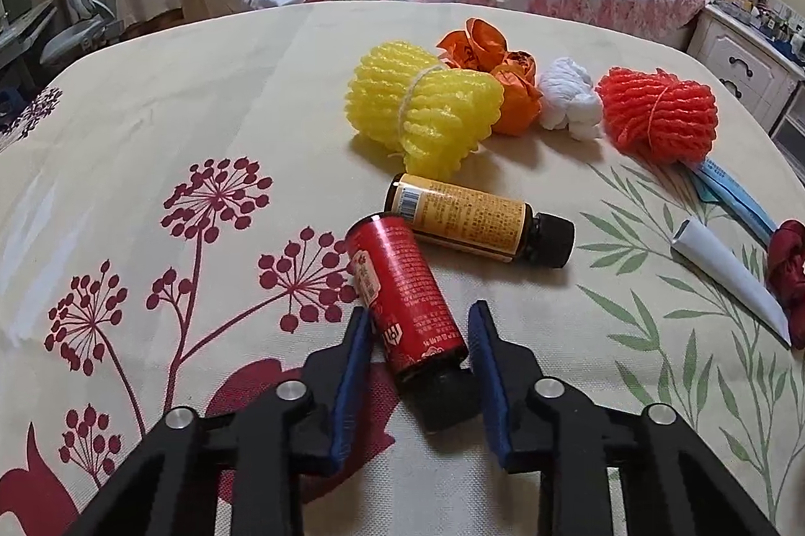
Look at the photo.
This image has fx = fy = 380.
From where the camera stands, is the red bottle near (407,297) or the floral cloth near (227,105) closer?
It's the red bottle.
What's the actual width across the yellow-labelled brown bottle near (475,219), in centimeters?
About 2.3 cm across.
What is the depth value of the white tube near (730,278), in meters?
Roughly 0.135 m.
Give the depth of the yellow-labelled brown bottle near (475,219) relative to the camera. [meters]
Approximately 0.134 m.
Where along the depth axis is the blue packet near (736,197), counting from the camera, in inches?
6.6 in, roughly.
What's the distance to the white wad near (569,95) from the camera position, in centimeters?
Its depth is about 17.8 cm.
